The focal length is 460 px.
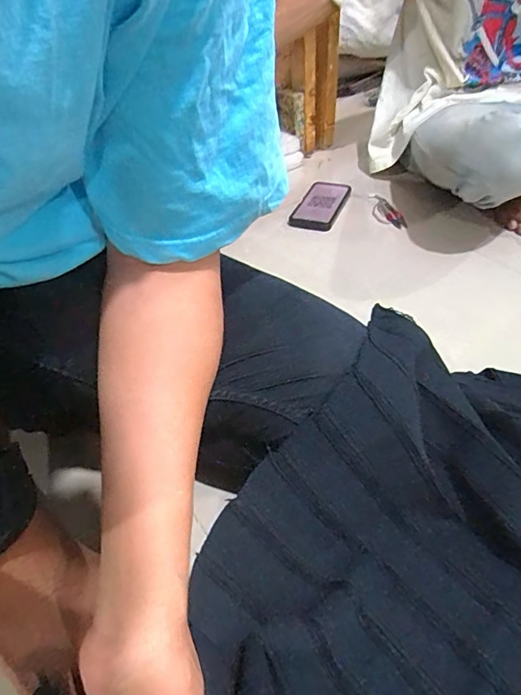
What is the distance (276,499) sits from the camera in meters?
0.37

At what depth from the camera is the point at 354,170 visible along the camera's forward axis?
1.00m

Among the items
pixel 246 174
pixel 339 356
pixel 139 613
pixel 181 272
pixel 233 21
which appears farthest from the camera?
pixel 339 356

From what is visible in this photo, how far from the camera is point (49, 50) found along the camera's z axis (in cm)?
18.7

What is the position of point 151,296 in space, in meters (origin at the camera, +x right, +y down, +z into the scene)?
(-0.079, -0.037, 0.337)

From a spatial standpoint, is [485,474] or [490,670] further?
[485,474]

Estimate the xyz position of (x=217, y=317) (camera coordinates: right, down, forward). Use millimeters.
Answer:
(-33, -24, 360)

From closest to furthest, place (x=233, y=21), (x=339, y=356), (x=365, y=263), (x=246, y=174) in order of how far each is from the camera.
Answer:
(x=233, y=21)
(x=246, y=174)
(x=339, y=356)
(x=365, y=263)

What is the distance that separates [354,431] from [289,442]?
0.05 m

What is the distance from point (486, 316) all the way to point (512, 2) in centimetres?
50.8

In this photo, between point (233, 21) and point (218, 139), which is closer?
point (233, 21)

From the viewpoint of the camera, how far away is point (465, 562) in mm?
399

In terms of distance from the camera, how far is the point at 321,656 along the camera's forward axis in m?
0.35

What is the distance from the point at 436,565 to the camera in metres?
0.40

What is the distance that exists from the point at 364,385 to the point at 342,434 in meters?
0.04

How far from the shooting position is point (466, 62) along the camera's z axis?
0.81 meters

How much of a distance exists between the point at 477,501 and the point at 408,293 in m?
0.67

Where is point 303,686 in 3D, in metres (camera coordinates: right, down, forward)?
(0.031, 0.243, 0.332)

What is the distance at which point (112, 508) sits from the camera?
0.31 m

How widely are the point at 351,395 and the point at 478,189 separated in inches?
17.40

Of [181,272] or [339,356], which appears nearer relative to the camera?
[181,272]

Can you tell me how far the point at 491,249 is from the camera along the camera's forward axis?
0.82m

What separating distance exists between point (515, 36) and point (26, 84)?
35.07 inches
